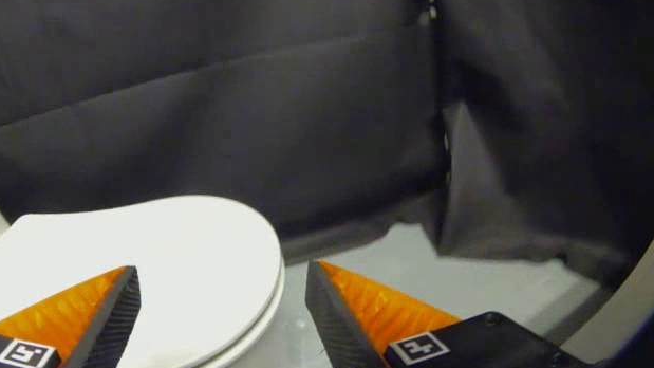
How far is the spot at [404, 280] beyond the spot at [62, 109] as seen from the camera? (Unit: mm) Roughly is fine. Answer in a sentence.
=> The distance from the camera to the spot at [404, 280] exceeds that to the spot at [62, 109] by 352 millimeters.
